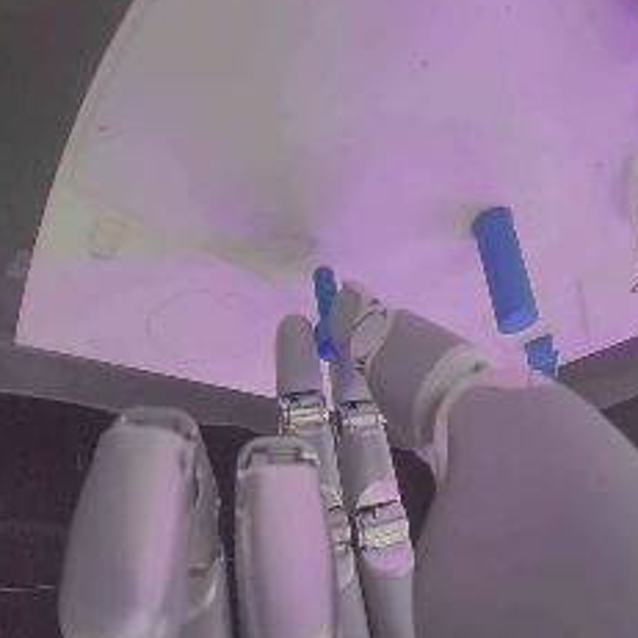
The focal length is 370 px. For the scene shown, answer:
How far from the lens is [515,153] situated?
0.126 metres

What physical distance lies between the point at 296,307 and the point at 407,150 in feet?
0.302

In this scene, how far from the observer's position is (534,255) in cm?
17.5

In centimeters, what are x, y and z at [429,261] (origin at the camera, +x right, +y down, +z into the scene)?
(5.2, -2.4, 17.7)

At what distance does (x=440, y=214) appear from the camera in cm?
15.2

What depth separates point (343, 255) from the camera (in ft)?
0.557

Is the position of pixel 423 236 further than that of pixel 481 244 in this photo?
Yes

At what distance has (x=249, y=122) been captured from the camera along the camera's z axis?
4.58 inches

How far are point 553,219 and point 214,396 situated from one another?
245 millimetres

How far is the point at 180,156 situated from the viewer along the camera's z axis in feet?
0.404

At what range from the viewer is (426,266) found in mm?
180

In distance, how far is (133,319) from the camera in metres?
0.189

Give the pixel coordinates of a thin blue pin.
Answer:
(321, 299)

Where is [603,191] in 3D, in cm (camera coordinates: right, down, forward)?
(12.2, -5.5, 13.6)

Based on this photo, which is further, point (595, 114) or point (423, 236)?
point (423, 236)

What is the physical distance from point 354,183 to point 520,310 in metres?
0.070

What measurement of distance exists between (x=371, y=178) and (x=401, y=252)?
1.68 inches

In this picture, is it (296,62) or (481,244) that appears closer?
(296,62)
